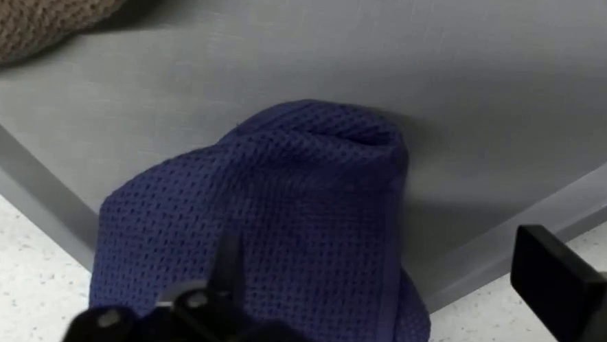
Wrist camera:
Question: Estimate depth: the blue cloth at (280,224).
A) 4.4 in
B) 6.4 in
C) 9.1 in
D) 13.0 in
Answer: C) 9.1 in

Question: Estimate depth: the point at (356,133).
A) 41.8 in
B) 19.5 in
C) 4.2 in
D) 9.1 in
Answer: D) 9.1 in

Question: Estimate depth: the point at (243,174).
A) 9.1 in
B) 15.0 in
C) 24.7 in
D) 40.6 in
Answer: A) 9.1 in

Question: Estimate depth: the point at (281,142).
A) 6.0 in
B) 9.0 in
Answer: B) 9.0 in

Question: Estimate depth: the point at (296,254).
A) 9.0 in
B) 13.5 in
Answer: A) 9.0 in

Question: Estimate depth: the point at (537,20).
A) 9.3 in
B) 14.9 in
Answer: A) 9.3 in

